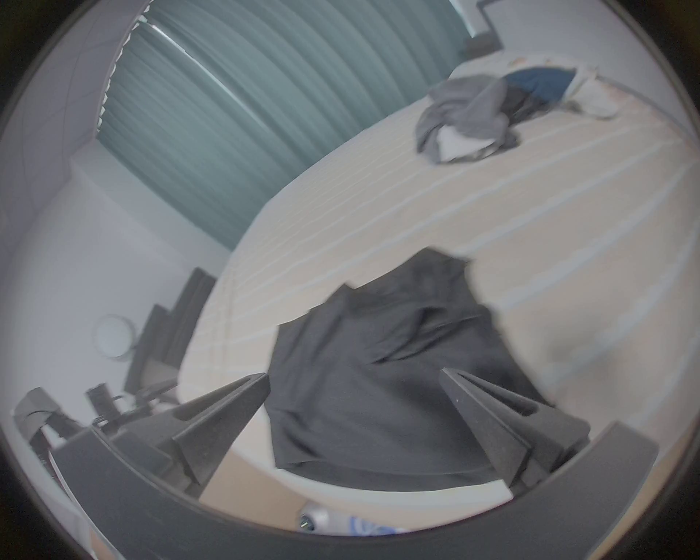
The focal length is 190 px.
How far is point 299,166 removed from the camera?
1.477 m

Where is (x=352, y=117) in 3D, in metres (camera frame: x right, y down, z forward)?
(0.019, -1.221, 1.148)

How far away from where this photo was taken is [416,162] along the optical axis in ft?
1.232

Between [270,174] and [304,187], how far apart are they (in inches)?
38.83

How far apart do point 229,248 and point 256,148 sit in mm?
1492

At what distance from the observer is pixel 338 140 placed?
1.296 m

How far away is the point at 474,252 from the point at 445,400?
0.161 meters

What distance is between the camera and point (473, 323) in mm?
154

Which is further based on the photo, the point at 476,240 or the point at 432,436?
the point at 476,240

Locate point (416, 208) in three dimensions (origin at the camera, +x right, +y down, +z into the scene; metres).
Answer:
(0.111, -0.119, 0.292)

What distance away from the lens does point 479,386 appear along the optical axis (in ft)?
0.213

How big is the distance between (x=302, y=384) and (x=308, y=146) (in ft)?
5.529

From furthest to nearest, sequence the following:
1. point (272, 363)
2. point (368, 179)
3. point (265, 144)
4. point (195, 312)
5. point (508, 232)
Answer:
1. point (195, 312)
2. point (265, 144)
3. point (368, 179)
4. point (272, 363)
5. point (508, 232)

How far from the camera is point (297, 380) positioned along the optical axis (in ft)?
0.735

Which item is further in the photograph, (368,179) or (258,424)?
(368,179)

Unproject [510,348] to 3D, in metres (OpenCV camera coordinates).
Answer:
(0.139, 0.059, 0.127)

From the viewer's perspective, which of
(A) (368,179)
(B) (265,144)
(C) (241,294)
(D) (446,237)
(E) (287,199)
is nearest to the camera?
(D) (446,237)

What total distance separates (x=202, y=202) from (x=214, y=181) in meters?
0.373

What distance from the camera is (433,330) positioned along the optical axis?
167 millimetres

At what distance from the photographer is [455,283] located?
0.186 meters

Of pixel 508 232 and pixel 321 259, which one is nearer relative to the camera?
pixel 508 232

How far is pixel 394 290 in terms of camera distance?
8.55 inches

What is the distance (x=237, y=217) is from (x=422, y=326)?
7.783ft
